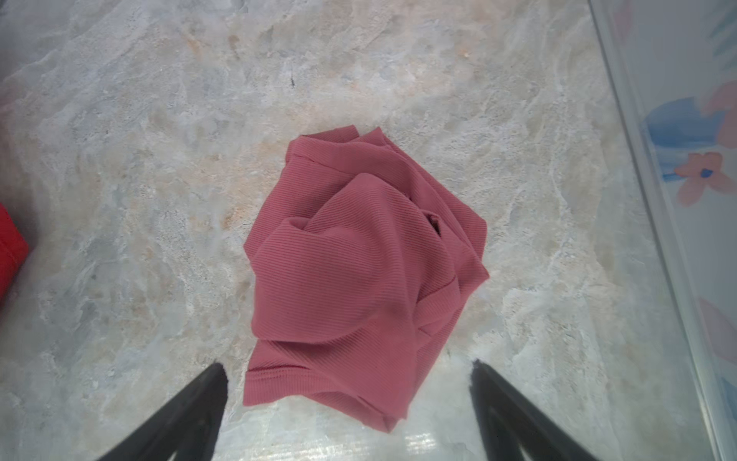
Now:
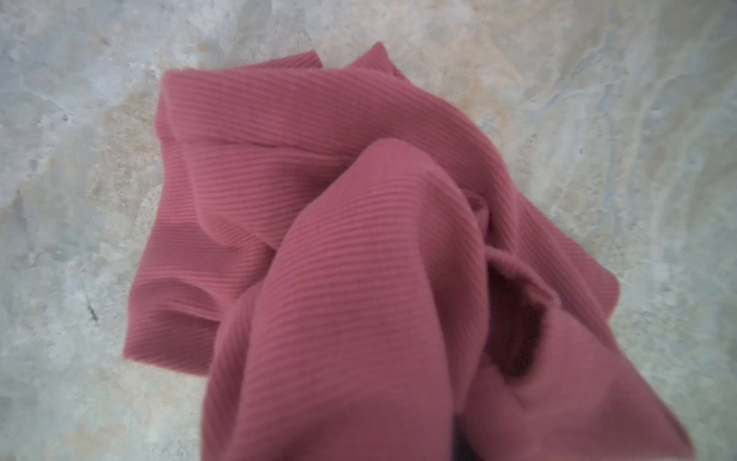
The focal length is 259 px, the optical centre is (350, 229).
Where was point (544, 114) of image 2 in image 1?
[511, 25]
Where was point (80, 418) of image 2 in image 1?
[265, 135]
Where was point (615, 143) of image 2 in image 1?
[538, 39]
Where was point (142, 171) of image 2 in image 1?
[337, 24]
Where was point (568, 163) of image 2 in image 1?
[520, 44]
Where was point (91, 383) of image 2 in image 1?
[279, 116]
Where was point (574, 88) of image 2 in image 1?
[522, 19]
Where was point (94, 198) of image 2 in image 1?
[310, 32]
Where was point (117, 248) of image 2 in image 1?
[315, 53]
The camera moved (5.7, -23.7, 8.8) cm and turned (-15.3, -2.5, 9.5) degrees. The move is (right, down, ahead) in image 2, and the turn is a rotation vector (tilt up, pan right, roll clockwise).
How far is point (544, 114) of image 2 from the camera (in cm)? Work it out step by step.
Same point in image 1: (511, 25)
Lens distortion: small, but non-square pixels can throw off triangulation
Estimated depth ~ 10.3 cm
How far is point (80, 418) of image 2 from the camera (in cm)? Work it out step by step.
Same point in image 1: (265, 135)
Lens distortion: small, but non-square pixels can throw off triangulation
Estimated depth ~ 14.2 cm
